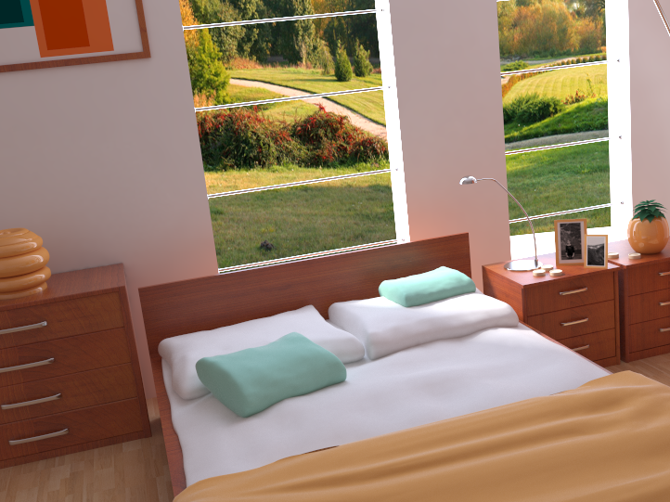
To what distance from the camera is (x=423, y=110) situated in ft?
12.2

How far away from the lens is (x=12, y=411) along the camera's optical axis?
10.1 feet

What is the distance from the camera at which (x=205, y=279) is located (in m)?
3.34

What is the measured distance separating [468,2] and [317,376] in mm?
1918

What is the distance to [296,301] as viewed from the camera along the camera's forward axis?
346cm

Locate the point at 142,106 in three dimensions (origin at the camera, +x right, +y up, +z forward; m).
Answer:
(-0.78, 0.59, 3.39)

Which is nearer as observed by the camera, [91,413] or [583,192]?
[91,413]

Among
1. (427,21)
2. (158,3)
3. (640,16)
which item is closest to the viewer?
(158,3)

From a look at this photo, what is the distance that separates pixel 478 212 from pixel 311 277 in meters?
0.93

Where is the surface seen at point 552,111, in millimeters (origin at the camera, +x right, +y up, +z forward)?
(1546, 988, 5820)

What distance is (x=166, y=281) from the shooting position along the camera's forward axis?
355cm

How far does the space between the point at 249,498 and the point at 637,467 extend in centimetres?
95

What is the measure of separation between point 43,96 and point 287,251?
109 inches

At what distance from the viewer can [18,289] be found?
3.07 m

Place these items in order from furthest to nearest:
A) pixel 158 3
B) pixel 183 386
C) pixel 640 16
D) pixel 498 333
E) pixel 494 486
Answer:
pixel 640 16
pixel 158 3
pixel 498 333
pixel 183 386
pixel 494 486

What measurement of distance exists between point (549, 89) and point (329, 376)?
376cm

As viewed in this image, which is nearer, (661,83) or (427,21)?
(427,21)

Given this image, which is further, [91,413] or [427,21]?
[427,21]

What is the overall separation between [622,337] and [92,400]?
2.16m

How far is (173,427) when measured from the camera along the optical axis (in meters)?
2.63

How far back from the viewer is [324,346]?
297 centimetres

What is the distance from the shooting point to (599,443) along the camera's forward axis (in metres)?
2.08

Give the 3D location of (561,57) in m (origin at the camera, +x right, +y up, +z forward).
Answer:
(1.59, 1.35, 5.73)
